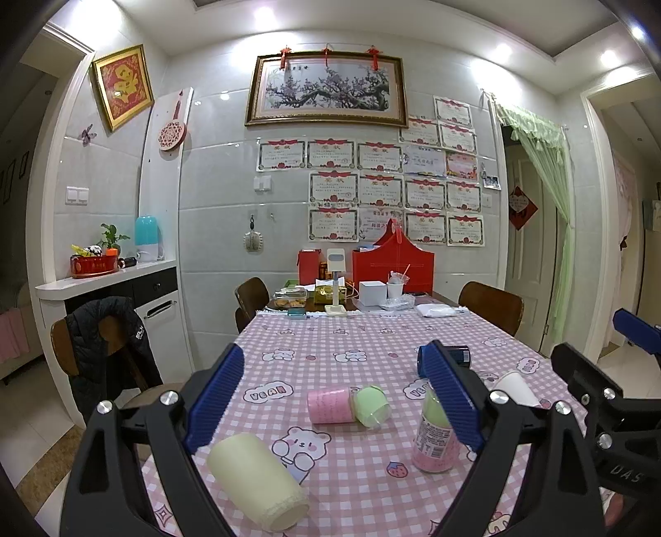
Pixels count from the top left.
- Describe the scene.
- Two black gripper jaws with blue pads reach over a table with a pink checked cover, where several cups and containers stand or lie on their sides. Behind it are chairs, a red box and a tiled wall covered with certificates and a large framed tree picture. A white cabinet with a plant stands on the left, and a green curtain hangs by a door on the right.
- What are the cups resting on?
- They are on a table with a pink and white checked cover.
- More than 51 cm between the camera and the spot at x=155, y=161? Write 1 for yes and 0 for no.
- 1
- Tell me if the spot at x=342, y=447 is beyond 67 cm from the camera. Write 1 for yes and 0 for no.
- 0
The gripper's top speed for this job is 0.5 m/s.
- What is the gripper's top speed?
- The top speed is 0.5 m/s.
- From the camera's point of view, which is nearer: the point @ x=258, y=481 or the spot at x=316, y=283?
- The point @ x=258, y=481, it seems.
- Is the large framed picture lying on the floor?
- No, it's on the wall.
